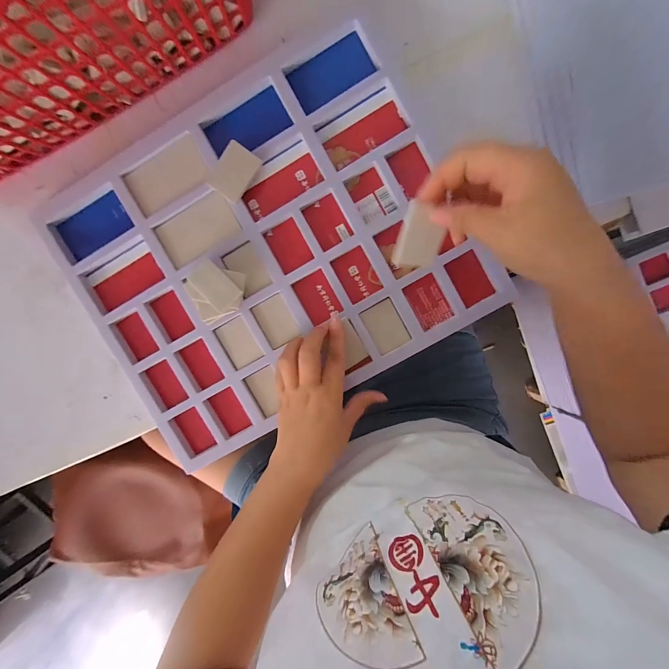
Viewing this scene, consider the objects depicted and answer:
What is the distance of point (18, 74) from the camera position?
9.69 inches

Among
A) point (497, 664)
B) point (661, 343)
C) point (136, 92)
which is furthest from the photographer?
point (136, 92)

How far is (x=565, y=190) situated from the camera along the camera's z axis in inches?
7.31

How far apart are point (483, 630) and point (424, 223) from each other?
0.841 ft

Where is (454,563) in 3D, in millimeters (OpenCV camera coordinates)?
(71, 135, 173)

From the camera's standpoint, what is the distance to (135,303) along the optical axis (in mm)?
336

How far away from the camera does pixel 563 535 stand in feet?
0.570

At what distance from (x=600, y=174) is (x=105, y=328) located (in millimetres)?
575

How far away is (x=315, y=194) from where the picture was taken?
316 millimetres

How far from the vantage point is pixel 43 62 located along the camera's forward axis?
24.6 cm

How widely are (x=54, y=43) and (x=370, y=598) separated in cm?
47.7

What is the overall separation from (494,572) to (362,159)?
35.7 cm

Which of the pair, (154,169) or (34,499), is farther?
(34,499)

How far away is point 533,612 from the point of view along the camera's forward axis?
0.476ft

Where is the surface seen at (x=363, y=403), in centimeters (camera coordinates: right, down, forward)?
(3.2, 7.6, 32.4)

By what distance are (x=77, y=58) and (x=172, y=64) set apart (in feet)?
0.272

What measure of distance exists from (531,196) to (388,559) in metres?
0.256

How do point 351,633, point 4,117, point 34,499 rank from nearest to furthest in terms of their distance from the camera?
1. point 351,633
2. point 4,117
3. point 34,499

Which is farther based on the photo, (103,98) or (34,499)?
(34,499)

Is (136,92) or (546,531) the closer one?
(546,531)

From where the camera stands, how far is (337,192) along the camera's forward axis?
0.314 m

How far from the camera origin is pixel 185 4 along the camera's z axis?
26.8 cm

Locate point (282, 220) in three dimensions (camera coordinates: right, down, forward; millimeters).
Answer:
(-57, -124, 320)
